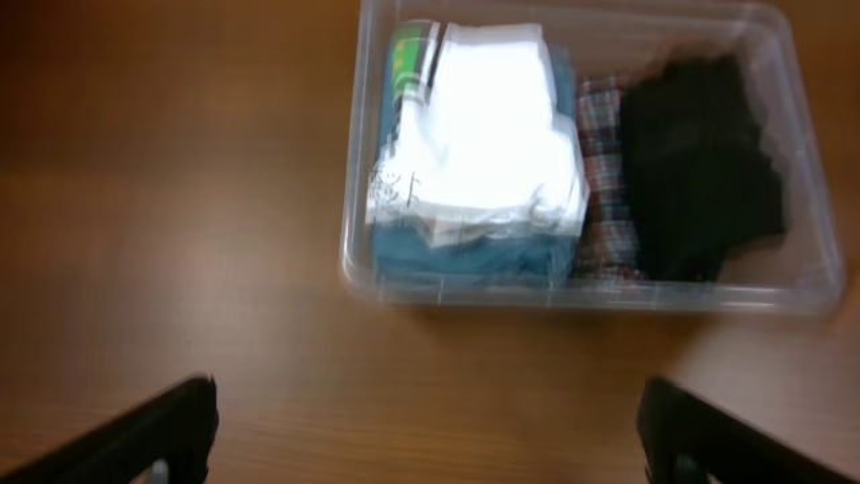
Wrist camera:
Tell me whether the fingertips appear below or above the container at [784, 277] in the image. Below.
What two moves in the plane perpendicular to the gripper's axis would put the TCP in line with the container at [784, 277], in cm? 30 to the right, then 12 down
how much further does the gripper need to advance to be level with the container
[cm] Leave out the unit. 25
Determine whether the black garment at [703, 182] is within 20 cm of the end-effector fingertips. No.
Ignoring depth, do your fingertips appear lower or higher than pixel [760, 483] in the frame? Higher.
